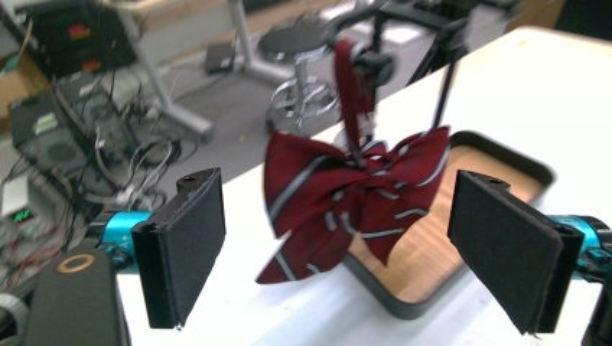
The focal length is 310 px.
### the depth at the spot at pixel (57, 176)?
Close to 44.1 in.

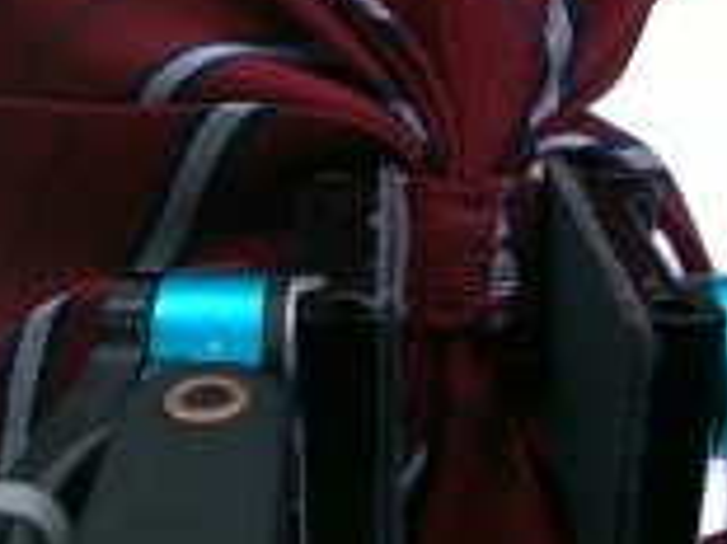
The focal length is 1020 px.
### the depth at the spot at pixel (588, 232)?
Close to 3.3 in.

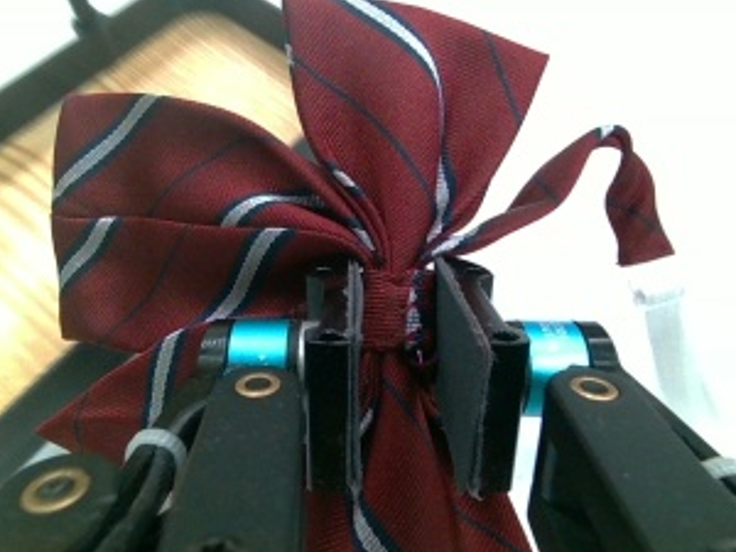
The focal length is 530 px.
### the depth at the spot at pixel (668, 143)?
Close to 9.2 in.

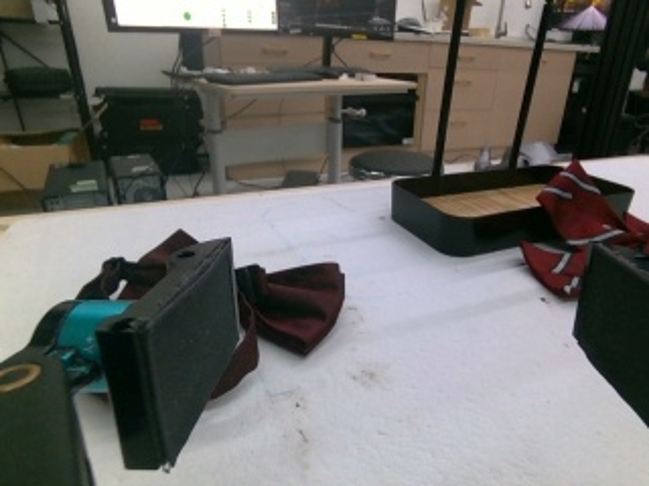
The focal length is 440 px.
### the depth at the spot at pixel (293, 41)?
Close to 94.9 in.

